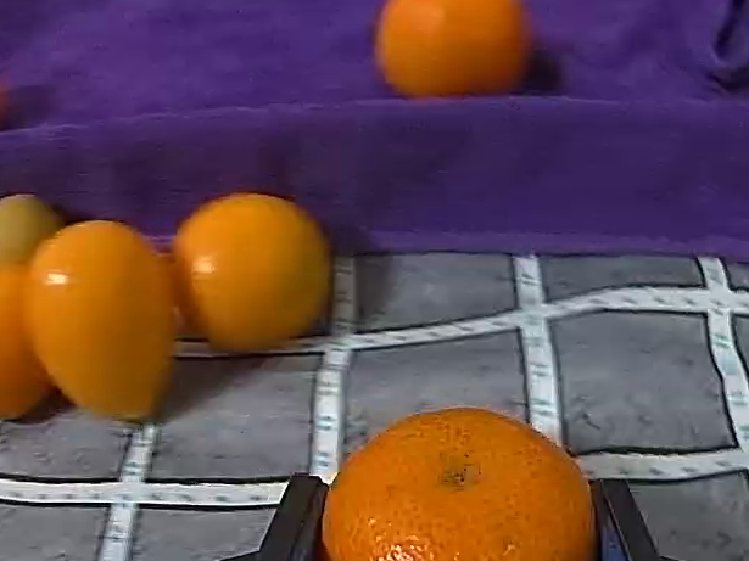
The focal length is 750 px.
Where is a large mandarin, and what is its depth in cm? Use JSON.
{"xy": [456, 537], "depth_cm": 9.5}
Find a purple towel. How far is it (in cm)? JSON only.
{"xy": [324, 136], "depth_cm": 15.8}
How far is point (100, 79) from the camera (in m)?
0.24
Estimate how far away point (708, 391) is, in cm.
14.6
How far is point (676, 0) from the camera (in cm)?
24.1
